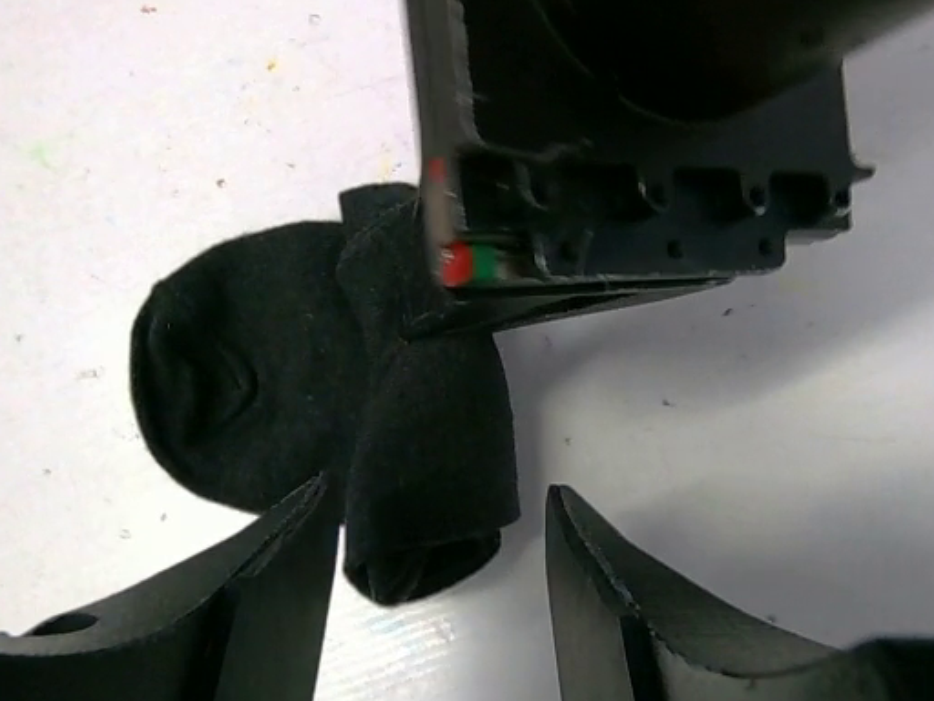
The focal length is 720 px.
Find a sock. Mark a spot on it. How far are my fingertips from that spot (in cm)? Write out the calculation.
Where the fingertips would meet: pixel (441, 498), depth ≈ 14.9 cm
Sock: pixel (247, 344), depth ≈ 21.2 cm
Forward = object depth - fingertip depth = 21.2 - 14.9 = 6.3 cm
Right of the fingertips ≈ -6.0 cm
Down from the fingertips ≈ -3.8 cm
Distance = sqrt(forward^2 + right^2 + down^2) = sqrt(6.3^2 + (-6.0)^2 + (-3.8)^2) = 9.5 cm
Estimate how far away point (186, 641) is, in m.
0.07
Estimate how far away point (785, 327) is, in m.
0.20
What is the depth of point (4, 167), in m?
0.26
